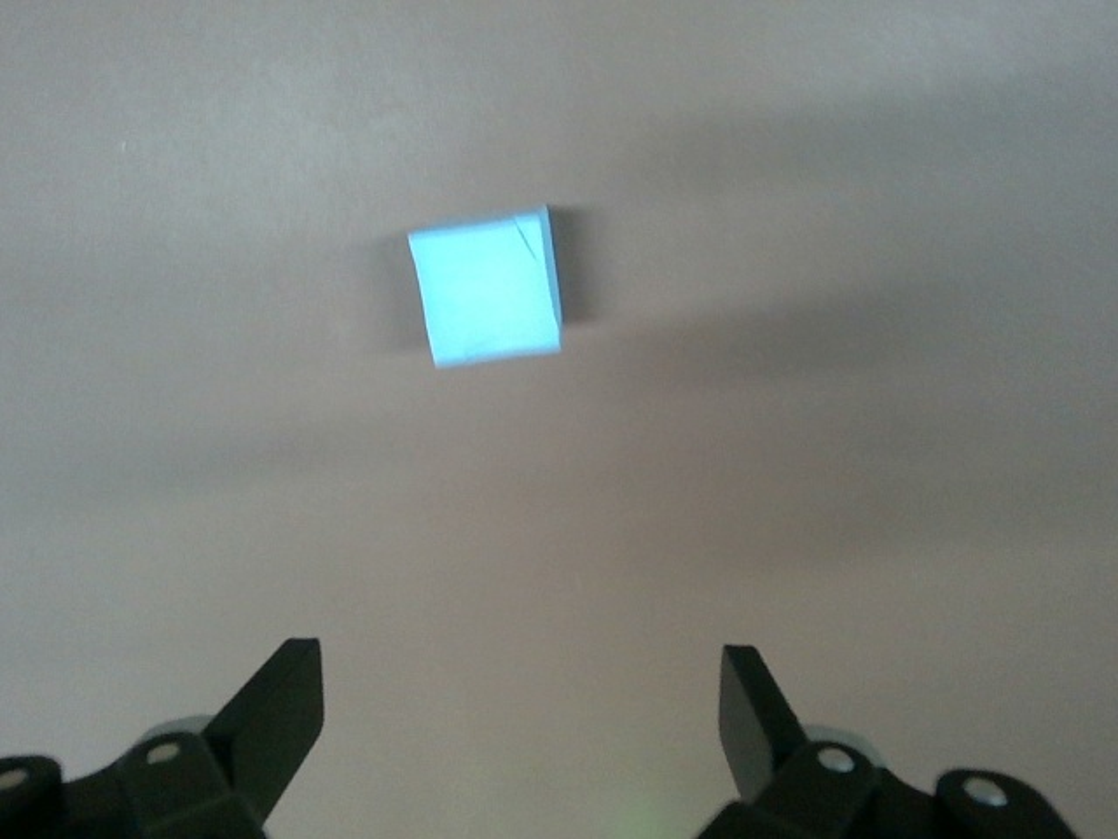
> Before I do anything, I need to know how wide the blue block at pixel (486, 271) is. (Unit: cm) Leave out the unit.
6.2
